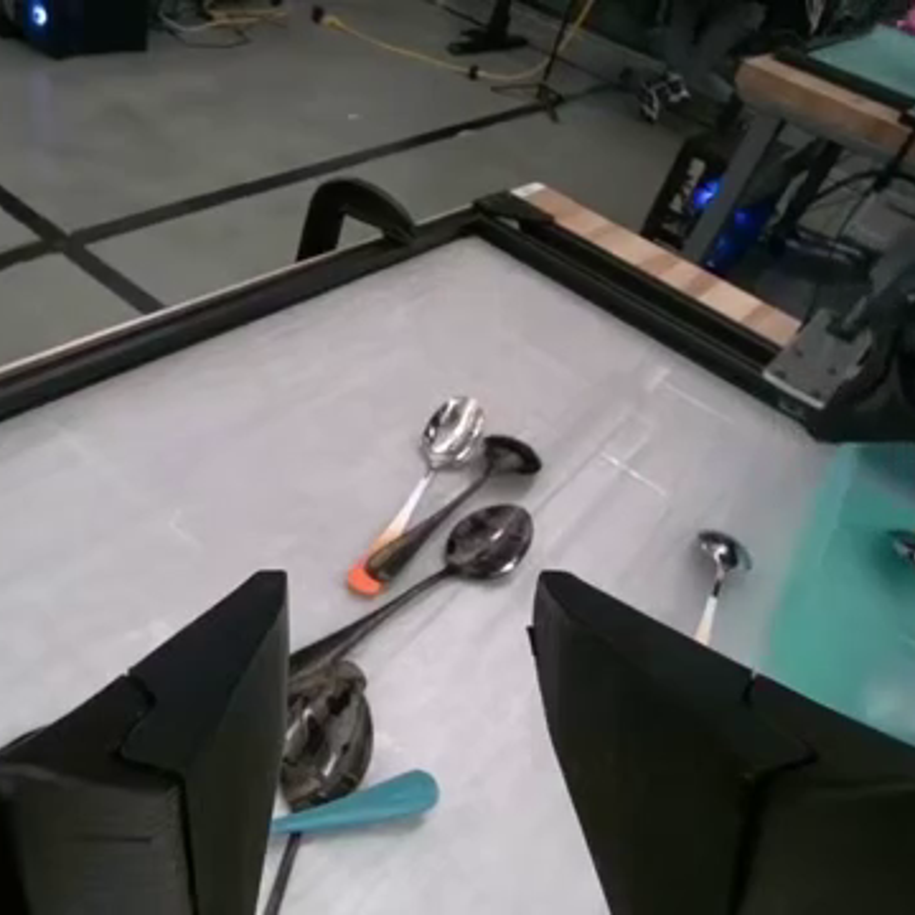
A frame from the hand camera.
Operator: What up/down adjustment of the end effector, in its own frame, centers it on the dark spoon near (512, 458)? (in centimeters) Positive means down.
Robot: 11.6
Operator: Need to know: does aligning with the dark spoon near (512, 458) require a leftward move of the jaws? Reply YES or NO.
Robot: NO.
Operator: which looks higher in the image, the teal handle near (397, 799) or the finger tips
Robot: The finger tips.
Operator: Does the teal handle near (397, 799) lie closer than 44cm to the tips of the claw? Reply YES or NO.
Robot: YES.
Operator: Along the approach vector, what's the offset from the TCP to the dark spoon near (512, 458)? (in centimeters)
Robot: 38.8
